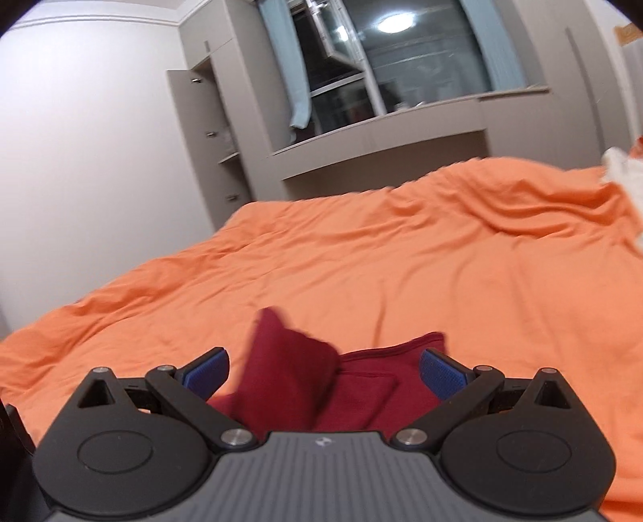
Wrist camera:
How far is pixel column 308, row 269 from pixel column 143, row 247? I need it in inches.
Best guess: 55.2 inches.
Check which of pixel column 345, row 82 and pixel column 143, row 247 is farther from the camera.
It's pixel column 345, row 82.
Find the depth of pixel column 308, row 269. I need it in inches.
The depth is 29.5 inches.
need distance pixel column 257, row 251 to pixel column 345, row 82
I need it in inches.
About 72.0 inches apart.
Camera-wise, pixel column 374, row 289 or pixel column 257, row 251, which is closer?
Looks like pixel column 374, row 289.
